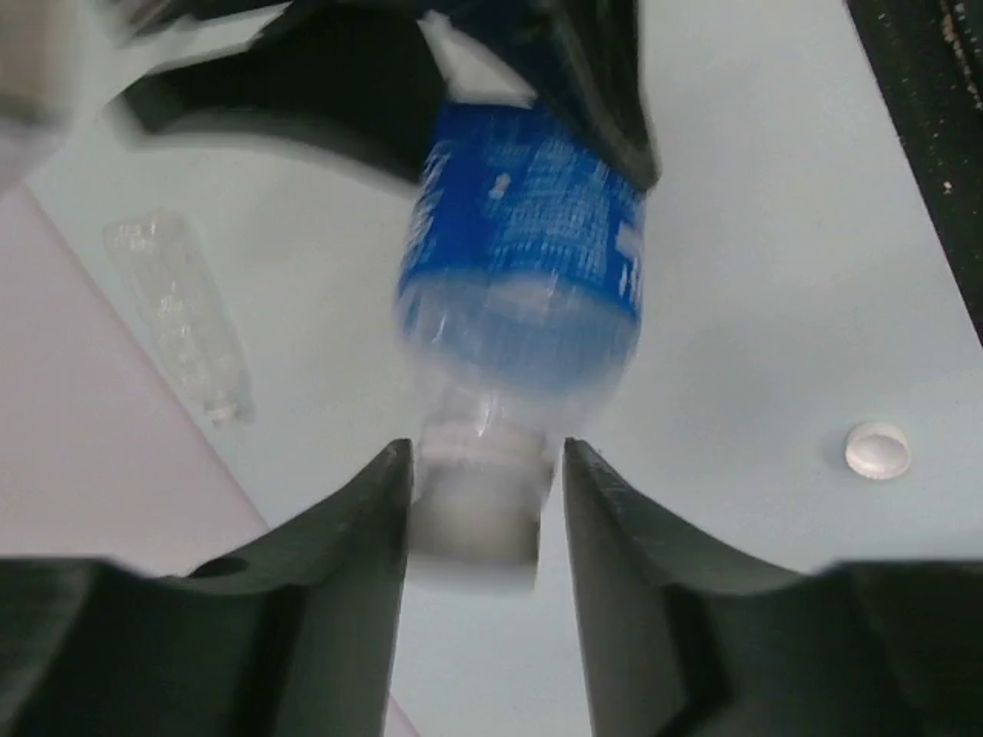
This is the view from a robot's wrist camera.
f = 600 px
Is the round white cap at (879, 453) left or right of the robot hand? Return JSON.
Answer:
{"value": "right"}
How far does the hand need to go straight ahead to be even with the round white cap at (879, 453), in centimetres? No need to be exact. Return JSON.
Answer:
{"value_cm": 10}
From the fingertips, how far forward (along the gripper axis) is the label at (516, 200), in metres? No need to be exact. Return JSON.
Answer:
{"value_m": 0.05}
